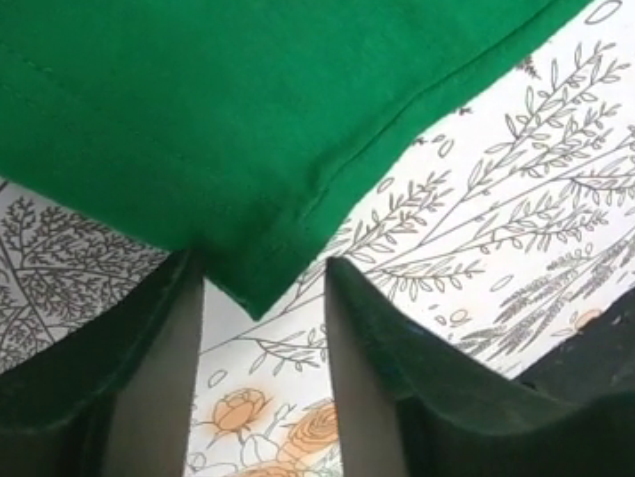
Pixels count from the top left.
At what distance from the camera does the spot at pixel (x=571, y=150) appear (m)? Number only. 0.189
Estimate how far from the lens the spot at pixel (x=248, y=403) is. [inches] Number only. 8.2
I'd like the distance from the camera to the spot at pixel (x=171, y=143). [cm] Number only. 13.1
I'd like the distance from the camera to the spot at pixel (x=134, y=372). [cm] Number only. 8.5
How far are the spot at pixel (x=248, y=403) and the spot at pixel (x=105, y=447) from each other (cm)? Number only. 13.8
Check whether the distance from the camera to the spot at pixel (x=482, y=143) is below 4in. No
